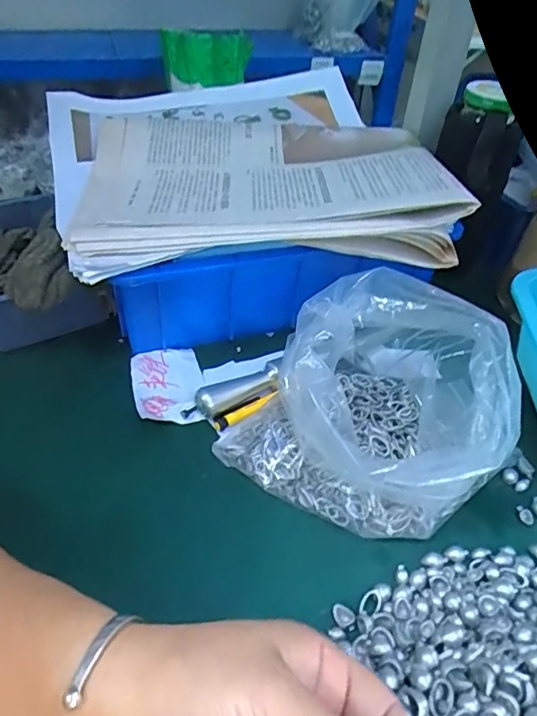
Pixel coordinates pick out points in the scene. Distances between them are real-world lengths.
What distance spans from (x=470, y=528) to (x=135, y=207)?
0.315m

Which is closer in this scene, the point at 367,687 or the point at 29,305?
the point at 367,687

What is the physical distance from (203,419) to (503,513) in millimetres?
209

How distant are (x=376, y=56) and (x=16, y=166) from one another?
148.8 cm

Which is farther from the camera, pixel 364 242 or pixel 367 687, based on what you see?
pixel 364 242

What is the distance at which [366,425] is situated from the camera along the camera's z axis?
1.105 feet

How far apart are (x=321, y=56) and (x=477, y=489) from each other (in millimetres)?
1543

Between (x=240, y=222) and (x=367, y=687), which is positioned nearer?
(x=367, y=687)

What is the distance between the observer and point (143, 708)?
0.540ft

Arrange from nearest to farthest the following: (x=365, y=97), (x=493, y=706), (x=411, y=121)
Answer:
(x=493, y=706), (x=411, y=121), (x=365, y=97)

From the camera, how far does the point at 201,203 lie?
1.257ft

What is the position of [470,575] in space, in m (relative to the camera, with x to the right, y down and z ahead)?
(0.116, 0.125, 0.296)

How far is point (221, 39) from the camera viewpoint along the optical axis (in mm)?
1217

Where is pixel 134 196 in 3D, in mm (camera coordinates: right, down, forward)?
(-102, -123, 395)

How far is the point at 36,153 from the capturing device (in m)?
2.043

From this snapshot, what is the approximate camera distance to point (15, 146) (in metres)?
2.177

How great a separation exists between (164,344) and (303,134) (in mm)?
226

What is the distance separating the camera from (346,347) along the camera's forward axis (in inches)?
14.70

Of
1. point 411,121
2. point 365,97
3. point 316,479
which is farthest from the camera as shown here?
point 365,97

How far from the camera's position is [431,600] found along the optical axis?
0.280 m

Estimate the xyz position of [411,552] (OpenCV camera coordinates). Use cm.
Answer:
(8.4, 11.5, 30.7)

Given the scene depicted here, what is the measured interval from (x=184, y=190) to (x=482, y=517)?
311 millimetres

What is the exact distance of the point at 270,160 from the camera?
1.423 feet
